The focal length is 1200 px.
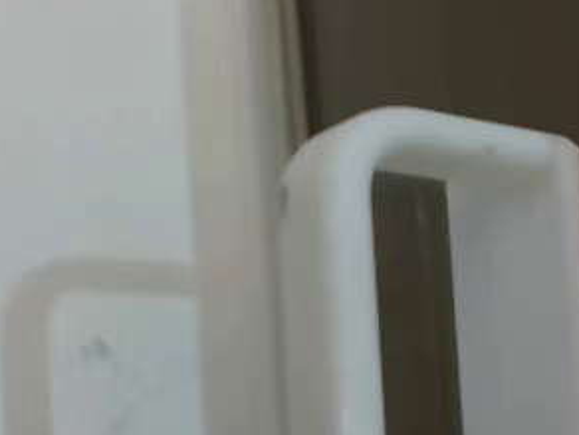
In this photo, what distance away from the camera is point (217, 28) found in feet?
0.603

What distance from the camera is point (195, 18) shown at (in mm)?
182

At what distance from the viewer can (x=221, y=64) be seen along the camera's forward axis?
183mm

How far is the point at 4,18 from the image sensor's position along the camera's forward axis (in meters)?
0.165

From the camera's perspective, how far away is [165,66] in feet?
0.581

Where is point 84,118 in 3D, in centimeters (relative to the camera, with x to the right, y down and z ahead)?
(-2.8, -1.3, 16.8)

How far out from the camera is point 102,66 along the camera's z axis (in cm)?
17.1

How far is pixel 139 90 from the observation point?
0.569 feet

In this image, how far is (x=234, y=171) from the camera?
0.179 meters

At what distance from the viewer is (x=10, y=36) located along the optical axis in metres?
0.165
